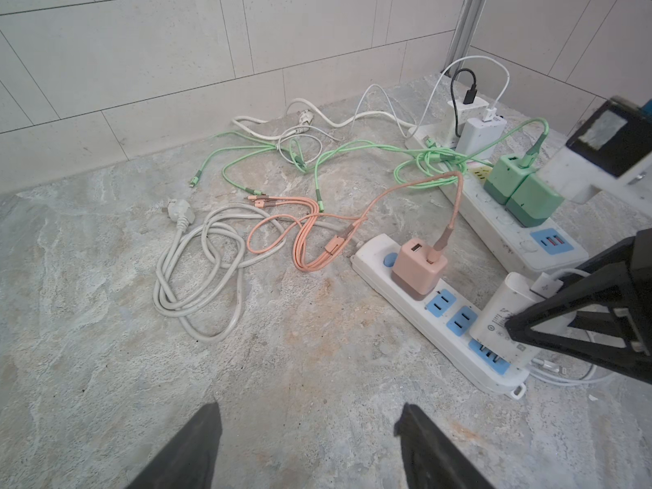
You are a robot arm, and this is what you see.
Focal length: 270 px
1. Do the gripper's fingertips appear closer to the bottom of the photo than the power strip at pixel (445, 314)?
Yes.
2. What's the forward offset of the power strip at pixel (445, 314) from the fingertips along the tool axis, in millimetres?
153 mm along the approach axis.
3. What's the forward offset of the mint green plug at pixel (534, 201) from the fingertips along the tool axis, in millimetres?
250 mm along the approach axis.
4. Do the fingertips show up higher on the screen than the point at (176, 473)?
Yes.
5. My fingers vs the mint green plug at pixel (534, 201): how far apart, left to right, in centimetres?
26.3 cm to the right, roughly.
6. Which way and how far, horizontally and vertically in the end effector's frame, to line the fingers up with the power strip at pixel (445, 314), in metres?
It's 0.133 m to the right and 0.082 m down in the gripper's frame.
